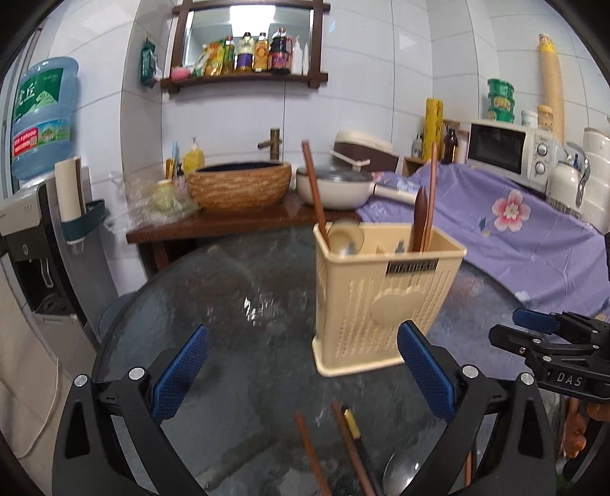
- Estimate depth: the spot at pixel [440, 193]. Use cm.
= 87.0
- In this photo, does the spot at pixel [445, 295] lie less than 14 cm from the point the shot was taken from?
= Nope.
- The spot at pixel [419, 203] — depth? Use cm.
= 22.5
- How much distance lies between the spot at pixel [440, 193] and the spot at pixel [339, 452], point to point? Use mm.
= 1015
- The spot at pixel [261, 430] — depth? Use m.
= 0.180
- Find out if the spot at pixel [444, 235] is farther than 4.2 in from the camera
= Yep.
